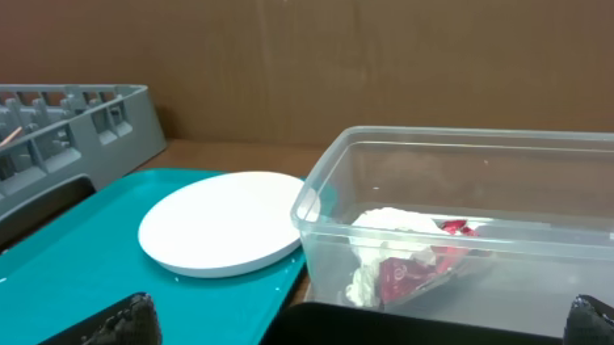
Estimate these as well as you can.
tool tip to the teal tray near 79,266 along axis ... 26.1 cm.
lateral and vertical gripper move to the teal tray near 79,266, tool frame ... Left 27.8 cm; down 19.7 cm.
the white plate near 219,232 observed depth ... 44.8 cm.
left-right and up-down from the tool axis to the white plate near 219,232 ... Left 14.9 cm; down 18.4 cm.
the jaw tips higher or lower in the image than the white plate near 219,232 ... Lower.
